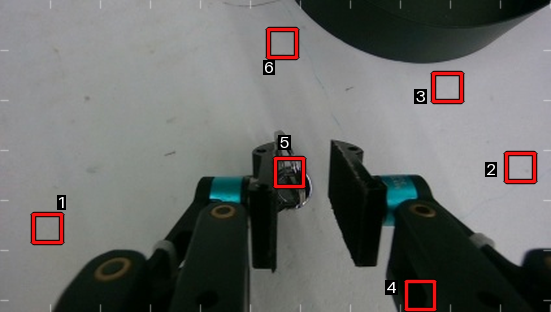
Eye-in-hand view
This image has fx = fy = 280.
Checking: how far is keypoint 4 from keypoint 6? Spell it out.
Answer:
five inches
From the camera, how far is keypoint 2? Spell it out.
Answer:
six inches
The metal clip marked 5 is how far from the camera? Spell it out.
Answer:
four inches
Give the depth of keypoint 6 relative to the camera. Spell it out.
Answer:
five inches
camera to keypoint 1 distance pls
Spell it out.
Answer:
four inches
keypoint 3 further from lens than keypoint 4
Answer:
yes
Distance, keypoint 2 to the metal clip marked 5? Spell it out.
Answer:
five inches
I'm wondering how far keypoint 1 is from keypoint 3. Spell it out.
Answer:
eight inches
